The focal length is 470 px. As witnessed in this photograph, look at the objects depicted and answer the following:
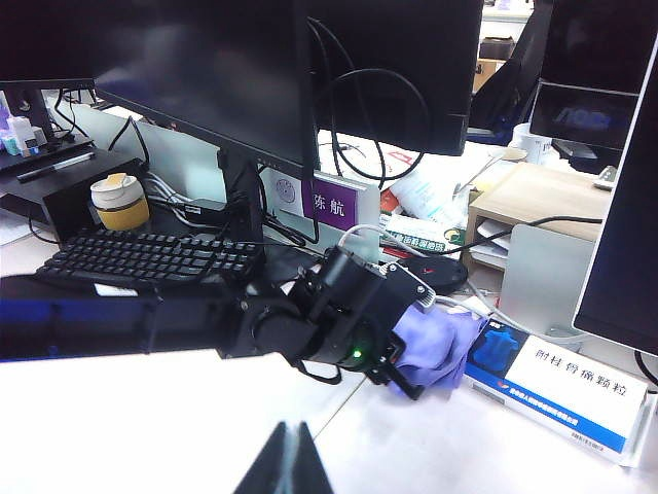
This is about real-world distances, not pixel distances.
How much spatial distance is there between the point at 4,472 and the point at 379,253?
21.81 inches

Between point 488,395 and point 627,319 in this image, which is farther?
point 488,395

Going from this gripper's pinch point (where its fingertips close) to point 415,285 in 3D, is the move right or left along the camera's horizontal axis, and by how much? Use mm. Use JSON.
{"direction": "right", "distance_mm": 99}

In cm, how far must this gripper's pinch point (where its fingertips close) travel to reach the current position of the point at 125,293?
30.1

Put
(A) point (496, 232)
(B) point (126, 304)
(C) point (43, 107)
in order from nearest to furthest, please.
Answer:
(B) point (126, 304)
(A) point (496, 232)
(C) point (43, 107)

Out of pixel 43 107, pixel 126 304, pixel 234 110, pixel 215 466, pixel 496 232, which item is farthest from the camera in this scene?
pixel 43 107

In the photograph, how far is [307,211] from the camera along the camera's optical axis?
31.04 inches

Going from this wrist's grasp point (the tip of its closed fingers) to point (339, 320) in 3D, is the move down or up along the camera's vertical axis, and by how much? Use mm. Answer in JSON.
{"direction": "down", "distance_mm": 34}

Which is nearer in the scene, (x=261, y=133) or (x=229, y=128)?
(x=261, y=133)

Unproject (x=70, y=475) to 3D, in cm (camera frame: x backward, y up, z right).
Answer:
(-49.6, -24.4, -28.1)

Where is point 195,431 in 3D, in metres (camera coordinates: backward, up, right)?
(-0.538, -0.213, -0.159)

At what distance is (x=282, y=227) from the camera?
81.6 cm

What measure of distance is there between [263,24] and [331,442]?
0.439 m

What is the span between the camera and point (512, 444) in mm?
510

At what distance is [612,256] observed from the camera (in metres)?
0.375

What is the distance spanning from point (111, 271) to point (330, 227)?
356 mm

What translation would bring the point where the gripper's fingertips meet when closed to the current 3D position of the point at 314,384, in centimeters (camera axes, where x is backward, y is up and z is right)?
(-49.4, -13.8, -1.7)

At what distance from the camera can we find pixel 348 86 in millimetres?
738

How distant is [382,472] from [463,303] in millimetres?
285

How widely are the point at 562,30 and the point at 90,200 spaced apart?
81.4cm

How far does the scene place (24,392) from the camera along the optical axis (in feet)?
1.954

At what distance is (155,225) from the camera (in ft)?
2.989

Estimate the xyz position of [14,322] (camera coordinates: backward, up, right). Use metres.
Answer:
(-0.309, -0.051, -0.211)

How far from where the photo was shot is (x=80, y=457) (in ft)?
1.689

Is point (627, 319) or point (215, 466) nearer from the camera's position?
point (627, 319)

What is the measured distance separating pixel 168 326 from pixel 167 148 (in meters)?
0.687

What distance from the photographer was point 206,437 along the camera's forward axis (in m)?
0.531
